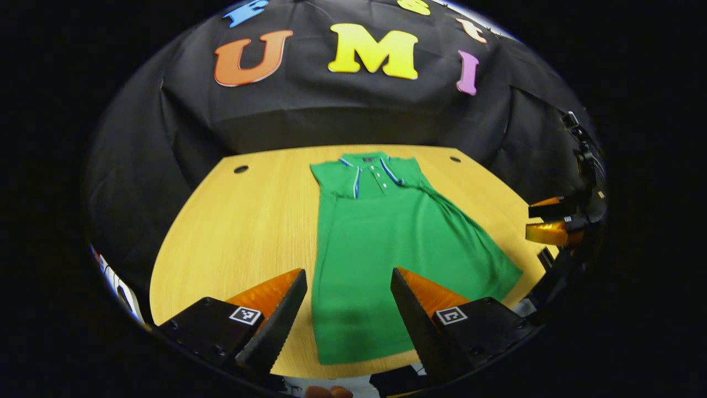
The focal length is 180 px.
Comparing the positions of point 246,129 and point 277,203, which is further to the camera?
point 246,129

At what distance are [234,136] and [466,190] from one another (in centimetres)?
81.6

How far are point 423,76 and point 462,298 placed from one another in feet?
2.497

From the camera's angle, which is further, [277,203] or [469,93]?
[469,93]

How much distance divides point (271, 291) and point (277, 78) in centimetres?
66.6

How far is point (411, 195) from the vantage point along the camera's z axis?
40.0 cm

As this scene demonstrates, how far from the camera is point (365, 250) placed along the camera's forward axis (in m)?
0.274

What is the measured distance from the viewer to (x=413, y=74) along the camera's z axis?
46.6 centimetres

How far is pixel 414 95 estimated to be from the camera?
0.531 metres

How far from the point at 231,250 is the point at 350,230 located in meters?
0.222

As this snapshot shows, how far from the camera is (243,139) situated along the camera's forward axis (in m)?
0.528

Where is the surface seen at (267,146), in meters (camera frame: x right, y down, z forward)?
(-0.322, -0.239, 0.578)

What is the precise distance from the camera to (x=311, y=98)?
49.4cm

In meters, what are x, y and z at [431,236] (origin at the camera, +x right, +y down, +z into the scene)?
(0.146, 0.072, 0.298)

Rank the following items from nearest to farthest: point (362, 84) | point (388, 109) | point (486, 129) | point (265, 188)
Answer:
1. point (265, 188)
2. point (362, 84)
3. point (388, 109)
4. point (486, 129)

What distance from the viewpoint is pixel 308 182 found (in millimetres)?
430

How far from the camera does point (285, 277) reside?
12.3 cm

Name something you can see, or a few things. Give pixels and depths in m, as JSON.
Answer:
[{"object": "table", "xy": [243, 221], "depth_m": 0.308}, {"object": "shirt", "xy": [381, 244], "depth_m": 0.286}]
